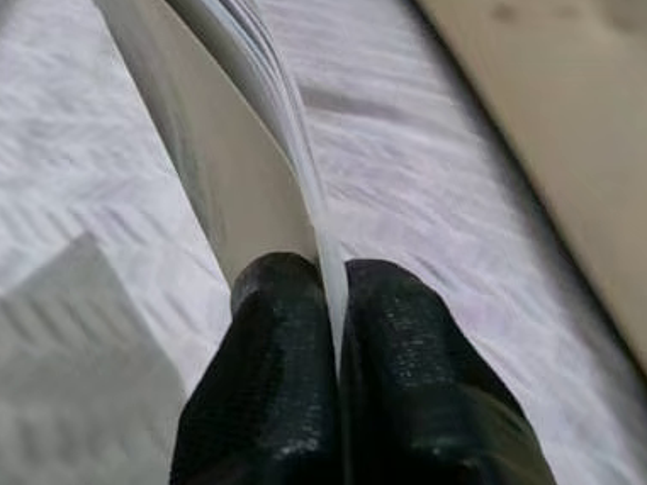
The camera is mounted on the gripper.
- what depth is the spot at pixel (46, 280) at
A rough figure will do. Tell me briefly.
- About 37 cm.
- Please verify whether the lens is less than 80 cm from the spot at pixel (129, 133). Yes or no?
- Yes
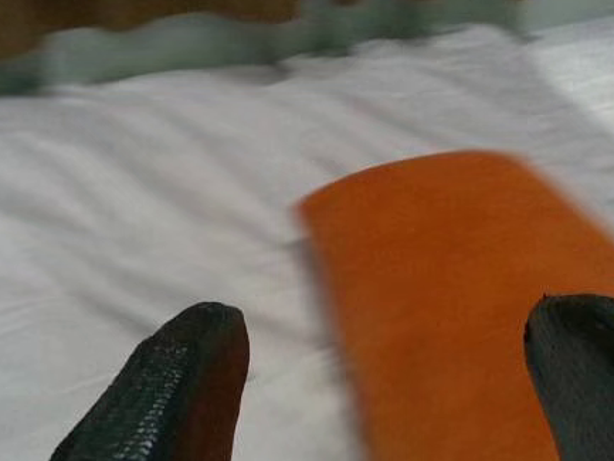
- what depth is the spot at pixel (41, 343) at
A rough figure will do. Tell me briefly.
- About 49 cm.
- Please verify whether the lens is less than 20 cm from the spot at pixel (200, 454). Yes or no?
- Yes
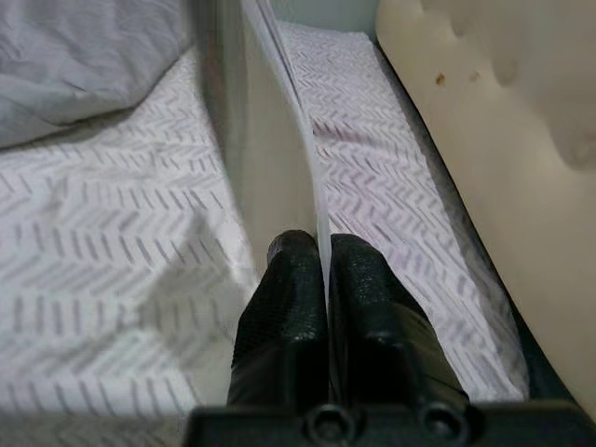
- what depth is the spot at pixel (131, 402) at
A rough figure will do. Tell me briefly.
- About 28 cm.
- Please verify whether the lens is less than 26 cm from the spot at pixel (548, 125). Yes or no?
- No
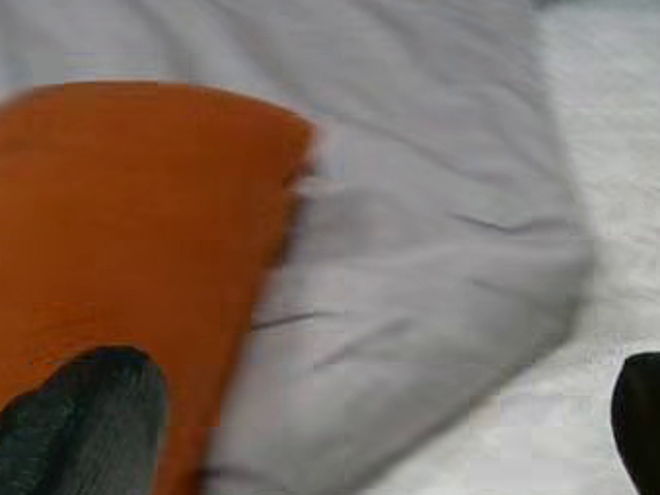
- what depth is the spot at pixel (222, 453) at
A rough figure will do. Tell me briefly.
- About 33 cm.
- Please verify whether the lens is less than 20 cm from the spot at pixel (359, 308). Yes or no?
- No
